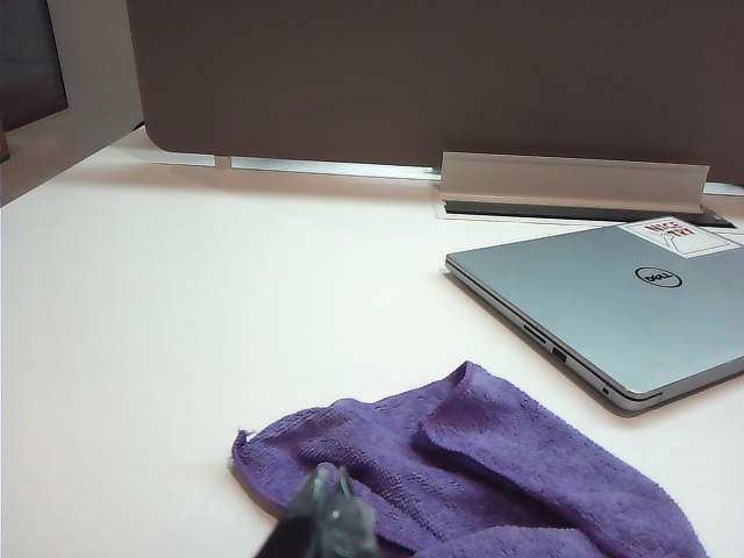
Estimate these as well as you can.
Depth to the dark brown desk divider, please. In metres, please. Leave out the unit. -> 0.705
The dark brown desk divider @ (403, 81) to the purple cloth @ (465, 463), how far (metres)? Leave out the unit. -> 0.553
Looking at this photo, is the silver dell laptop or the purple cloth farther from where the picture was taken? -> silver dell laptop
